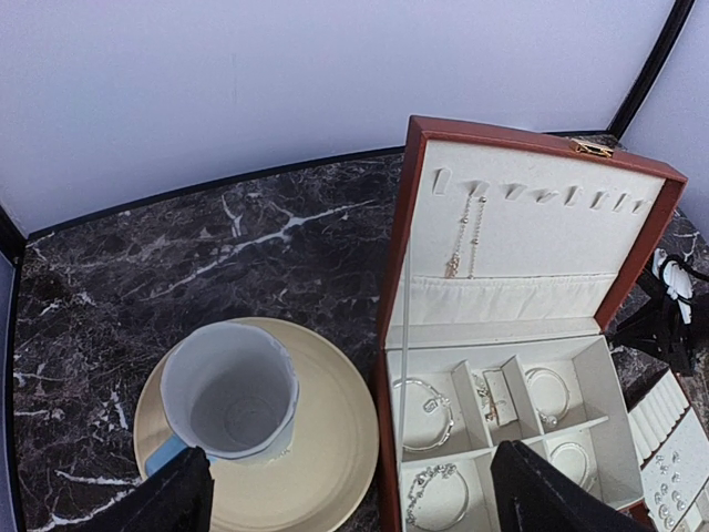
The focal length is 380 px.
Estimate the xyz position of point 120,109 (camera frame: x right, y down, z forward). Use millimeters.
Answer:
(-246, -173, 342)

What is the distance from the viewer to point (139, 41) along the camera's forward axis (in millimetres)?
294

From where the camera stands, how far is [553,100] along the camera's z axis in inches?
22.98

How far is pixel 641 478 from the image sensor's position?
0.225m

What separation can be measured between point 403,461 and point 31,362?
380mm

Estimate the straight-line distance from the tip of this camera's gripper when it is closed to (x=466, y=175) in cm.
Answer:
18.1

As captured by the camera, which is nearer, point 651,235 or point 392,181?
point 651,235

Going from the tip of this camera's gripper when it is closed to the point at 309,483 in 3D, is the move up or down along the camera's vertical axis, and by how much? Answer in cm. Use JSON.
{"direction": "down", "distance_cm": 11.8}

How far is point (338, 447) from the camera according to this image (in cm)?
28.6

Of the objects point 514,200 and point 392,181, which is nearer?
point 514,200

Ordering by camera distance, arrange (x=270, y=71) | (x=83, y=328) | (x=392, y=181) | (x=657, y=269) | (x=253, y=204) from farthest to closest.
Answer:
(x=392, y=181) → (x=253, y=204) → (x=270, y=71) → (x=83, y=328) → (x=657, y=269)

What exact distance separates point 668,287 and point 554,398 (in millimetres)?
159

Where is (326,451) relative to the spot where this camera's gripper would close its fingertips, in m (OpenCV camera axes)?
(-0.018, 0.095, 0.192)

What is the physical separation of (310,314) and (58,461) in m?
0.290

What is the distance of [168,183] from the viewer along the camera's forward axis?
44.9 centimetres

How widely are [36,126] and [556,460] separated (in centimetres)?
64.1

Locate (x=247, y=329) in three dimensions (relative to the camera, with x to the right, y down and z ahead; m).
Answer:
(-0.059, 0.038, 0.225)

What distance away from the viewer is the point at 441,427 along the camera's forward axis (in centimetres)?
30.5

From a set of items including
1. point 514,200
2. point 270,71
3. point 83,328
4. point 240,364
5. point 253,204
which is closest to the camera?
point 514,200

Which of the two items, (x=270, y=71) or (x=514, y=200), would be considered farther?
(x=270, y=71)

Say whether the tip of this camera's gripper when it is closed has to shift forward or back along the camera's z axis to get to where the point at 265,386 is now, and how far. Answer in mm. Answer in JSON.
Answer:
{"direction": "forward", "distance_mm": 177}

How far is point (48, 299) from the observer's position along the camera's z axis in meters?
0.337

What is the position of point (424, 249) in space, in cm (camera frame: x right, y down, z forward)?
(5.4, -1.2, 25.3)

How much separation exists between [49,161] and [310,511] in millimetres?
462

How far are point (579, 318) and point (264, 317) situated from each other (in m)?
0.299

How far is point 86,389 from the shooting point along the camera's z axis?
0.958 feet

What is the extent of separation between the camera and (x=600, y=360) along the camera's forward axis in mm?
306
